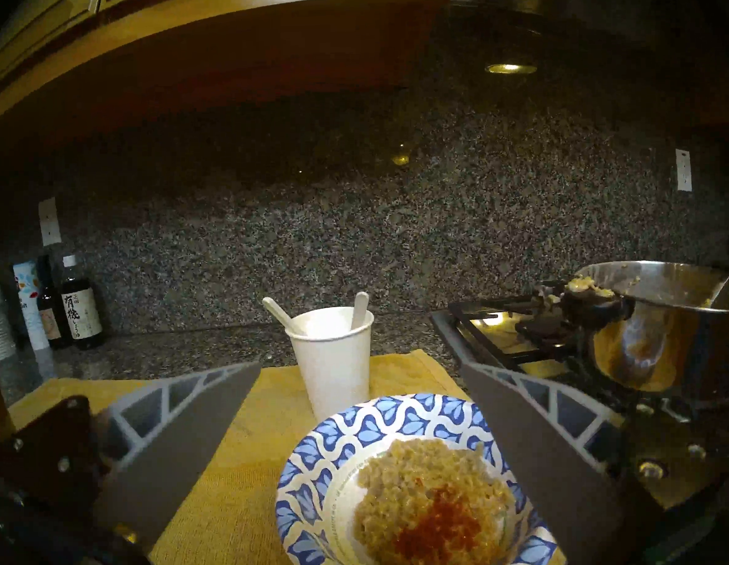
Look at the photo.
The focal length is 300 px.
nearer the camera? the surface at (369,65) or the surface at (545,171) the surface at (369,65)
What is the direct line distance between the surface at (342,106) and the surface at (545,171)? Approximately 17.4 inches.
From this vantage point, how far off is the surface at (371,488)? Looks like 8.2 inches.
Distance of the surface at (342,106) from the lens? 22.1 inches or so.
camera to the surface at (325,50) distance pls 15.7 inches.
which of the surface at (109,58) and the surface at (523,463) does the camera see from farther away It would be the surface at (109,58).
Distance, the surface at (371,488) to the surface at (109,58)? It's about 22.0 inches.
